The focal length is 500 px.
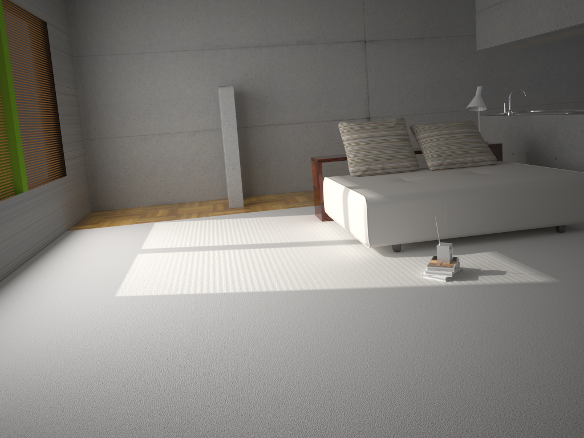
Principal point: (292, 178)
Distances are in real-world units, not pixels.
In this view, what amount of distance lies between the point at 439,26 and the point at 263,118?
3.24 m

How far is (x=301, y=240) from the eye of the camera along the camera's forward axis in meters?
4.98

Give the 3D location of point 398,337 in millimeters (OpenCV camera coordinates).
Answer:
(579, 863, 2731)

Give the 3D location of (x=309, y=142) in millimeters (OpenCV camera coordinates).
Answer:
(279, -574, 8077)

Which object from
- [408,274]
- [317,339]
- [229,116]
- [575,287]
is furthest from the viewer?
[229,116]

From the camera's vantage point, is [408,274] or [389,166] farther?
[389,166]

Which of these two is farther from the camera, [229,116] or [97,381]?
[229,116]

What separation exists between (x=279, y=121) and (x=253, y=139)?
1.64 feet

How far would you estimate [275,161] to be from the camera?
26.3 ft

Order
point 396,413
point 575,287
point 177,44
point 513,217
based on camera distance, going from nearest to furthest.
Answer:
point 396,413
point 575,287
point 513,217
point 177,44

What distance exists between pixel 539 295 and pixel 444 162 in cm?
247

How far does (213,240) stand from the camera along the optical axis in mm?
5230

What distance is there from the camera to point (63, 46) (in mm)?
6909

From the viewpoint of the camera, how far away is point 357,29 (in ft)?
26.2

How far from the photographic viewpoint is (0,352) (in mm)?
2913

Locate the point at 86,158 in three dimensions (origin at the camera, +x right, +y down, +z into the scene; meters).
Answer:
(-3.09, -0.31, 7.57)

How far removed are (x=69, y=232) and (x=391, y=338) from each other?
187 inches

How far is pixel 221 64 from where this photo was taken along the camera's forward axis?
773 centimetres

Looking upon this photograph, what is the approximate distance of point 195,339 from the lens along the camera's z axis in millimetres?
2896

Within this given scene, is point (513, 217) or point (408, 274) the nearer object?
point (408, 274)

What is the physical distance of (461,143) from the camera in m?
5.58

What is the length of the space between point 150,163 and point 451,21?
17.5 feet

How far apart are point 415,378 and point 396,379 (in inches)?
3.4
